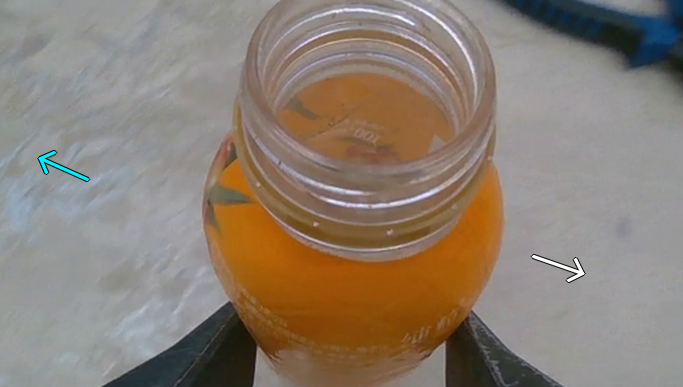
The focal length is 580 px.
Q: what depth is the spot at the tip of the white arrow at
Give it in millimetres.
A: 232 mm
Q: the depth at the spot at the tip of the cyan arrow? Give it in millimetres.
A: 245 mm
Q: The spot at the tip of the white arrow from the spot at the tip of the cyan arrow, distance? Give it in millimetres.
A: 230 mm
